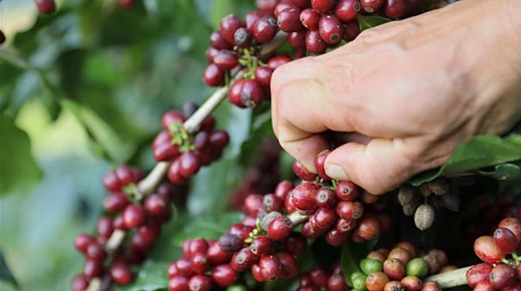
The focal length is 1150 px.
Report the longest visible dimension of the cluster of coffee cherries located at (334,206). Tell me briefly.
Roughly 0.059 m.
The bunch of berries located at (187,144) width? Tell me briefly.
It measures about 0.045 m.
what depth is the ripe red coffee berry located at (305,196) at
Tell me briefly.
It's 0.617 m away.
How far apart, point to point, are the cluster of coffee cherries located at (334,206) and the ripe red coffee berry located at (305,196)? Tell me briefly.
The distance is about 0.017 m.
How wide is the ripe red coffee berry located at (305,196), for grasping purposes? Tell me briefly.
It measures about 0.015 m.
How far does the bunch of berries located at (187,144) lie from the point of view of this shot? Tell me briefly.
0.733 m from the camera.
